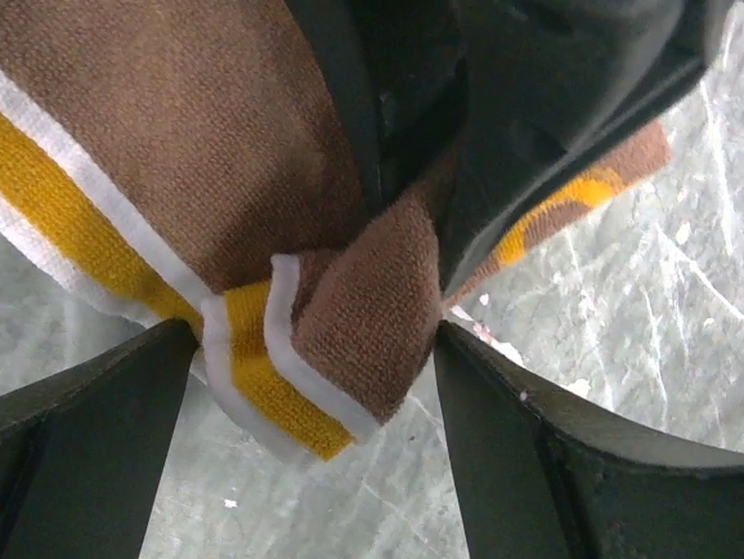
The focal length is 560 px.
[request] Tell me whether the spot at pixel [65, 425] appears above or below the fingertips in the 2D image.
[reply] below
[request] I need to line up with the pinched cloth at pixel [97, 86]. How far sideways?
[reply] 4cm to the left
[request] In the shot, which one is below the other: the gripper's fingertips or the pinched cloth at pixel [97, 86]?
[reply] the gripper's fingertips
